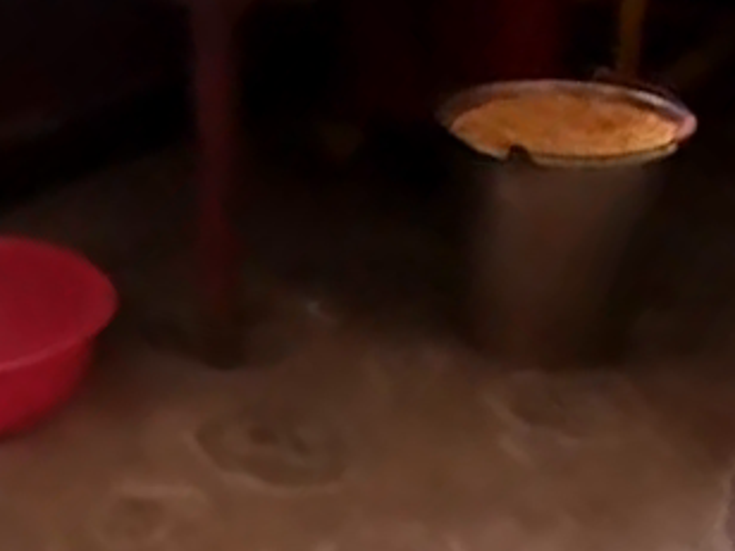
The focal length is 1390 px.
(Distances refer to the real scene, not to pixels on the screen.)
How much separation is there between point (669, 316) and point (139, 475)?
788 mm

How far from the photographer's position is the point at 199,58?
171.3 centimetres

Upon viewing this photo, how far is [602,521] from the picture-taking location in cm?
160.1

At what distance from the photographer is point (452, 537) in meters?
1.559

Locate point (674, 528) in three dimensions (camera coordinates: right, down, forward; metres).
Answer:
(0.340, 0.282, 1.581)

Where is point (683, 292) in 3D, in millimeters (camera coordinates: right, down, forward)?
(426, 23, 1917)

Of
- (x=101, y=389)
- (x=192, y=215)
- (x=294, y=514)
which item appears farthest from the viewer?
(x=192, y=215)

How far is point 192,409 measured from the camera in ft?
5.430

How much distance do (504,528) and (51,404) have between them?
54.5cm

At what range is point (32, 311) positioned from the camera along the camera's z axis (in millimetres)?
1622

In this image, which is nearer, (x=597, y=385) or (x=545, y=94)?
(x=597, y=385)

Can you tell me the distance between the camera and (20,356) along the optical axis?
1610 mm

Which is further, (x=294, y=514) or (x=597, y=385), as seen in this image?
(x=597, y=385)

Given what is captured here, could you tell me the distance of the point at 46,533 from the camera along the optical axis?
1.458 meters

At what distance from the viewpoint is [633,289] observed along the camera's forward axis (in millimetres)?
1929

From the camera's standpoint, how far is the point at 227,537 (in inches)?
57.66

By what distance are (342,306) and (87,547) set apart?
23.11 inches

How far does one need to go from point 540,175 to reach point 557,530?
441mm

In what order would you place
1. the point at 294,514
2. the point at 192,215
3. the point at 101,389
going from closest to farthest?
the point at 294,514 → the point at 101,389 → the point at 192,215

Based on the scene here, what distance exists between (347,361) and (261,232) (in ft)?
0.832

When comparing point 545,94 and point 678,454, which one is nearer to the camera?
point 678,454

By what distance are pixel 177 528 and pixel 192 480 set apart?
8.4 cm

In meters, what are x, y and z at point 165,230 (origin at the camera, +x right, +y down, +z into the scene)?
(-0.276, -0.062, 1.890)
